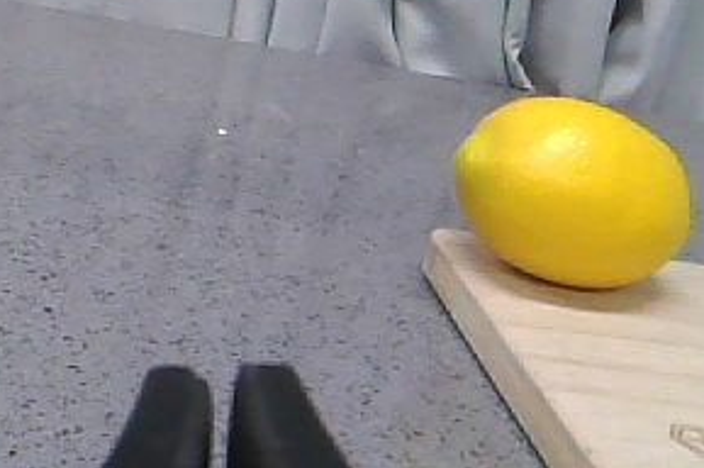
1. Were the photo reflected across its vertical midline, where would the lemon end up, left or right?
left
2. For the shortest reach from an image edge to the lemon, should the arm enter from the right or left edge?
right
